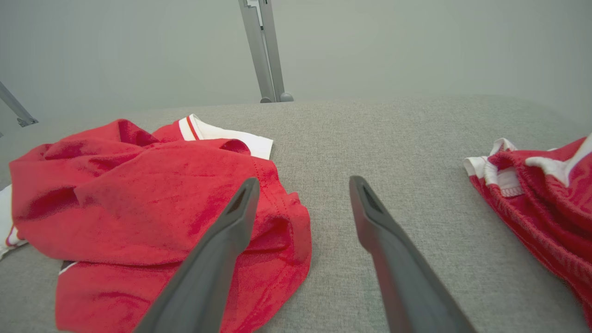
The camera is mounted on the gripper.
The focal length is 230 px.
distance from camera to the point at (42, 95):
31.1 inches
farther object (the point at (391, 107) | the point at (188, 131)):
The point at (391, 107)
larger camera distance the point at (88, 70) or the point at (109, 203):
The point at (88, 70)
distance between the point at (286, 305) and the point at (188, 131):
7.7 inches
